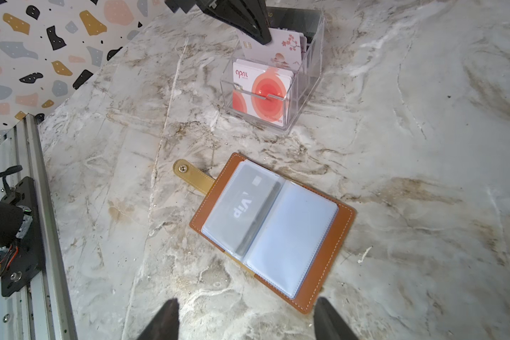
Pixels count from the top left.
Q: Which side edge of the image does the white blossom card at pixel [282, 55] fail to be nearer to than the snap strap at pixel [192, 175], left or right?
A: left
Q: If the white blossom card at pixel [282, 55] got shoved away from the snap strap at pixel [192, 175], would it move to the right from the camera's view?
A: yes
